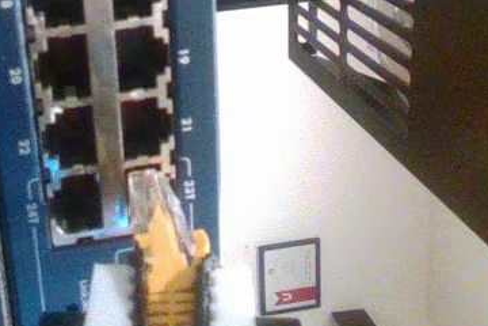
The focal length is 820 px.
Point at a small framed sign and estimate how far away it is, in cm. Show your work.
Position in the image: (288, 266)
Edge pixels: (260, 277), (319, 275)
Span in pixels = sqrt((319 - 260)^2 + (277 - 275)^2) = 59 px
Real span ≈ 21.5 cm
Distance = focal length * real span / span in pixels = 820 * 21.5 / 59 = 298.8 cm
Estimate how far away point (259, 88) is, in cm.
257.8
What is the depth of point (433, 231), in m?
2.895
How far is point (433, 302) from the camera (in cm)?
304.0
